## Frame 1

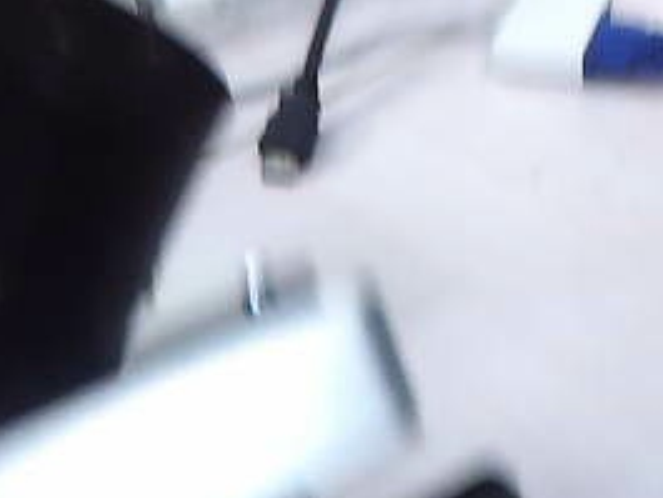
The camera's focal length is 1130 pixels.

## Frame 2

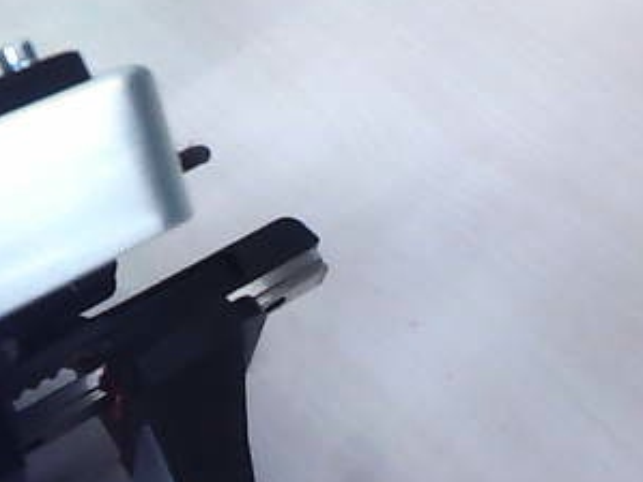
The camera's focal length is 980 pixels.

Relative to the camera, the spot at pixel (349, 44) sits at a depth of 338 millimetres.
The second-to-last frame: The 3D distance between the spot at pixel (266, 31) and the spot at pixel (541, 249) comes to 195 millimetres.
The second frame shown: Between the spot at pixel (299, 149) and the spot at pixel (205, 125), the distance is 33 millimetres.
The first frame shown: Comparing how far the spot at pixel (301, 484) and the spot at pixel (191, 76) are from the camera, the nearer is the spot at pixel (301, 484).
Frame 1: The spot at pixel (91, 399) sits 138 millimetres from the camera.
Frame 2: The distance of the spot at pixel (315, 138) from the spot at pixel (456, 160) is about 45 millimetres.
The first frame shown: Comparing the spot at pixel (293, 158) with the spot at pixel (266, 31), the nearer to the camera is the spot at pixel (293, 158).
